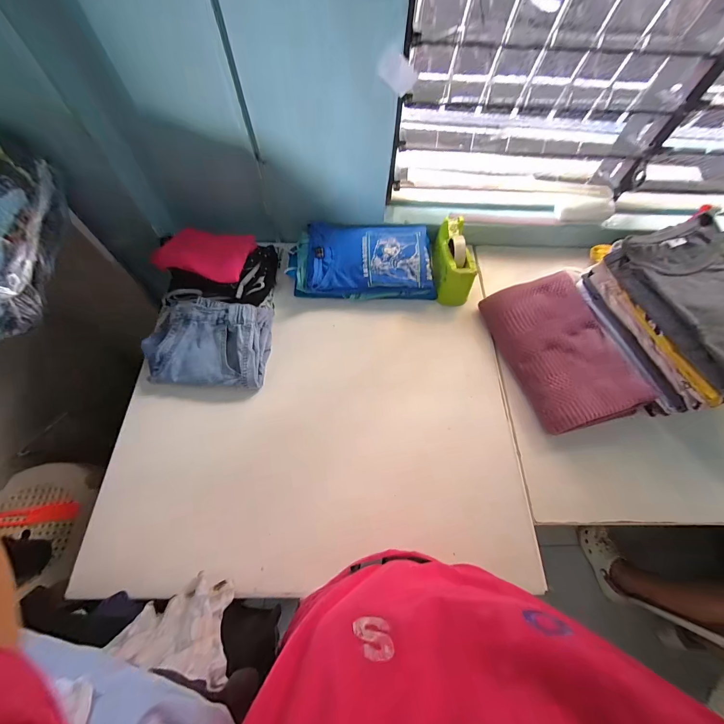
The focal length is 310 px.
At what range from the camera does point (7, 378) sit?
2.681ft

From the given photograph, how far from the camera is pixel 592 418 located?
625 mm

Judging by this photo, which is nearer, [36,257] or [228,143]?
[36,257]

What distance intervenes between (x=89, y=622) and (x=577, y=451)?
3.293 ft

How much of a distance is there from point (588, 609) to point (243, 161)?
1678 millimetres

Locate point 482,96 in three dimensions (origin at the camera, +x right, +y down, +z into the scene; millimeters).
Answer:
(336, -743, 878)

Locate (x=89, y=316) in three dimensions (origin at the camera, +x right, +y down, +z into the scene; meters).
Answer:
(-1.118, -0.185, 1.288)

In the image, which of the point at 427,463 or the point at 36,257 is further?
the point at 427,463

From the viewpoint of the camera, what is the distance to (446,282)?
728mm

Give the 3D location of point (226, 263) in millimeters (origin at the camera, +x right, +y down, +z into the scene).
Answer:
(-312, -227, 718)

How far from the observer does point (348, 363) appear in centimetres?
86.4

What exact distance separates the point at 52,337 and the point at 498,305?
5.052 ft

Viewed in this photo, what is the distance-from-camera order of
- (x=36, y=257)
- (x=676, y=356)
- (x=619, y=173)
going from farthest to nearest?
(x=619, y=173)
(x=676, y=356)
(x=36, y=257)

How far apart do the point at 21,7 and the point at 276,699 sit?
841 millimetres

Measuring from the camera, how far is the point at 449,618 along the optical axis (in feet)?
0.83

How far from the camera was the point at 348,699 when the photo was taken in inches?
7.27

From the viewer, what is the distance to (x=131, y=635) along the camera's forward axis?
0.41 meters

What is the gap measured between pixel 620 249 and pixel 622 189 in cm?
30.1

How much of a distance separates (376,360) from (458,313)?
24.4 cm

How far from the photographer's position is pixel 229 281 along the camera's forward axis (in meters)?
0.69

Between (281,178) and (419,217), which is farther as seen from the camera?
(419,217)

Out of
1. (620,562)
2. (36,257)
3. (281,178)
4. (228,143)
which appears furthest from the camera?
(620,562)

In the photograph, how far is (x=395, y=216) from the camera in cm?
84.7
